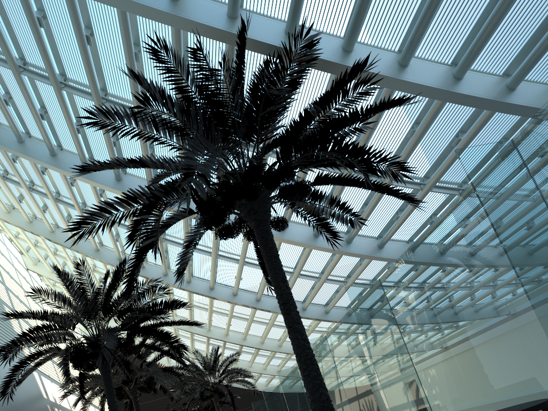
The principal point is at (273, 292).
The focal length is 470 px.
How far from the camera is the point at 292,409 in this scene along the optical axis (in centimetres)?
1109

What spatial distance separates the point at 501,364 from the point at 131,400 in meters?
16.2

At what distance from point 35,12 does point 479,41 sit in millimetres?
7828

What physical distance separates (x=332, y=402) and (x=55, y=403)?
11536 millimetres

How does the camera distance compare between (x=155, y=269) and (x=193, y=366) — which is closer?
(x=155, y=269)

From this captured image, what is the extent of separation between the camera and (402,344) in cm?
594

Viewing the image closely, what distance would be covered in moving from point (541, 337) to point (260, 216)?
13.5ft

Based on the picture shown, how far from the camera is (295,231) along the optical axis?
13.2 m

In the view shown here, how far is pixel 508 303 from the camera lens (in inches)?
158

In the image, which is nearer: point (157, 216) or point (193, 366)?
point (157, 216)

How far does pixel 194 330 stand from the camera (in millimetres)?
24210

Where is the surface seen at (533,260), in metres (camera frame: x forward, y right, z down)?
(3.22, 1.80, -0.22)

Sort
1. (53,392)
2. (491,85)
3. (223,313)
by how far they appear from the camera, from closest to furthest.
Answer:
1. (491,85)
2. (53,392)
3. (223,313)

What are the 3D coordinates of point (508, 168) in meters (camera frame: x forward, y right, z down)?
(3.49, 1.75, -0.92)

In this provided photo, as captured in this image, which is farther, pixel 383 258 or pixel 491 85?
pixel 383 258

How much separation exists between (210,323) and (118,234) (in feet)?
24.2

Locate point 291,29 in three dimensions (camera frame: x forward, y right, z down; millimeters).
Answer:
(7430, 277, -4182)

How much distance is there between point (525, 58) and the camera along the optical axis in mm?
7732

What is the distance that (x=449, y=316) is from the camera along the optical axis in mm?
4898

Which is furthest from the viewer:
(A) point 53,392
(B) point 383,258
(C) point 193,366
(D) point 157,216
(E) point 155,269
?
(C) point 193,366

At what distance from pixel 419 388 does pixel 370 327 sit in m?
0.95

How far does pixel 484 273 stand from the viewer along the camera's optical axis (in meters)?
4.23

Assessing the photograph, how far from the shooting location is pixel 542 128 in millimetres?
3312
